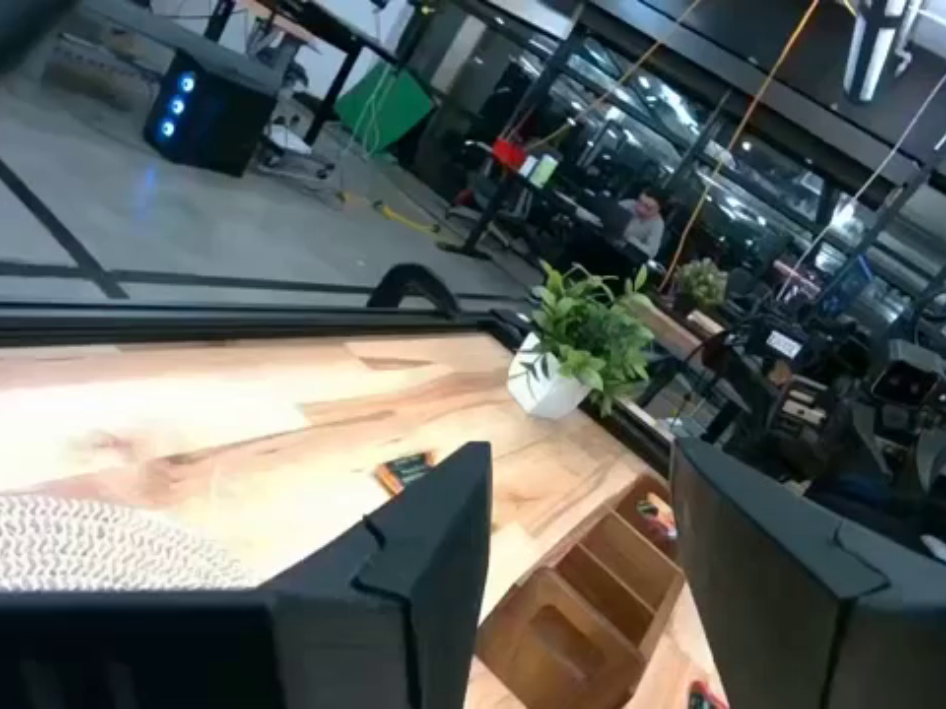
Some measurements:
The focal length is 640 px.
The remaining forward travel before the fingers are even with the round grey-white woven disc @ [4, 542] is 10.0cm.
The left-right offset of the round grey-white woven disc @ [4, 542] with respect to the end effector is 20.5cm left.
